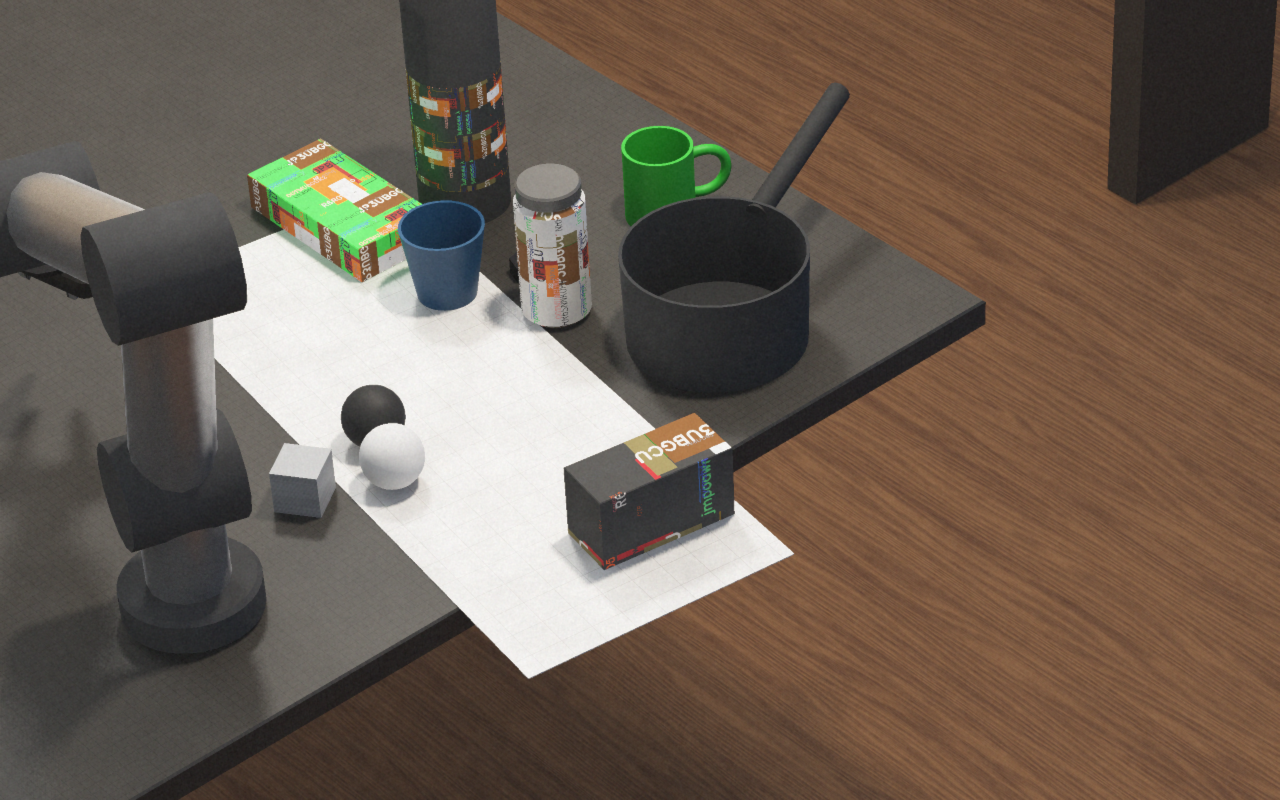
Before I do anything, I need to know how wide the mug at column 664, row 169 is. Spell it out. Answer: nine centimetres
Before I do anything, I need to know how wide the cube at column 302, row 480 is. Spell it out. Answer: six centimetres
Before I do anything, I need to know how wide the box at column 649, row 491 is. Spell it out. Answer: nine centimetres
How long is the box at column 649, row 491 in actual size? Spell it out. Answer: fifteen centimetres
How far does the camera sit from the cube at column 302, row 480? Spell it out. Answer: three hundred fifteen centimetres
